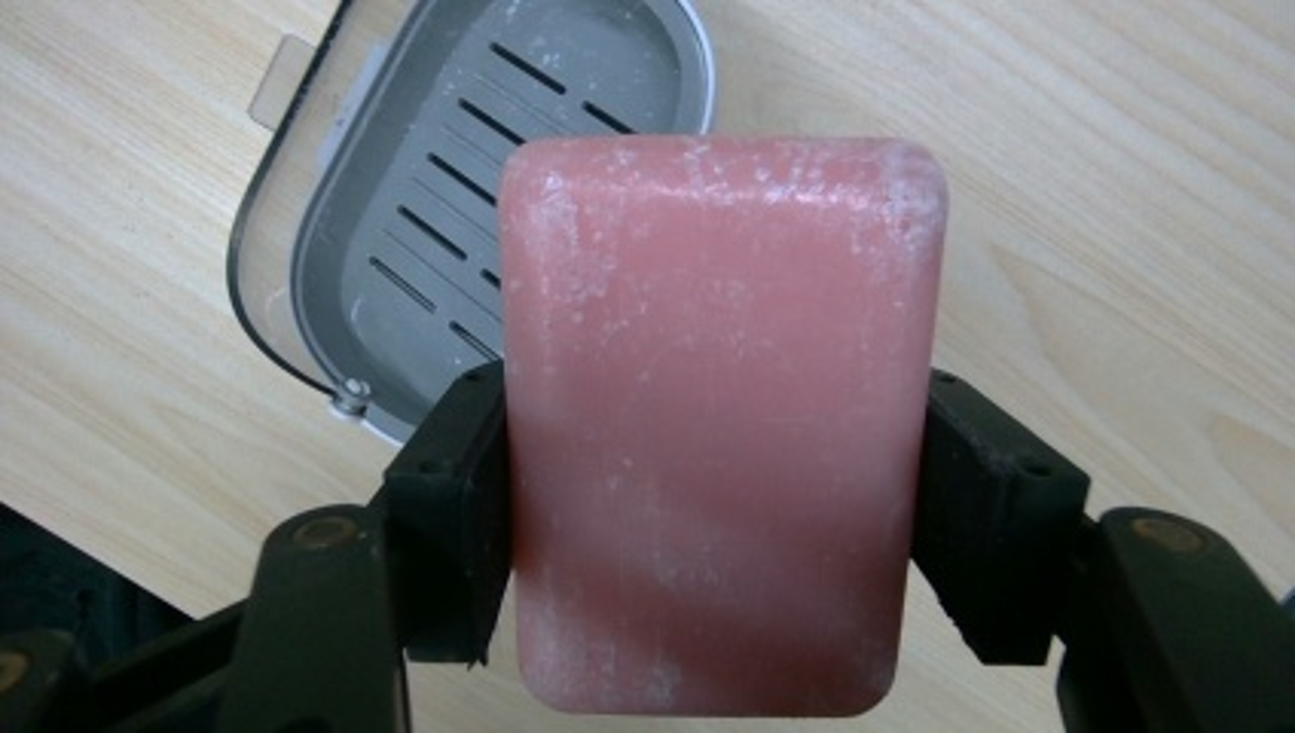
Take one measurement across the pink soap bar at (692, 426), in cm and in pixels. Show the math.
Actual size ~ 4.4 cm
Edges: (510, 423), (919, 430)
Apparent size = sqrt((919 - 510)**2 + (430 - 423)**2) = 409 px
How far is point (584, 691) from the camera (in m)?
0.075
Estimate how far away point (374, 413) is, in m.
0.171
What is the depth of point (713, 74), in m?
0.146
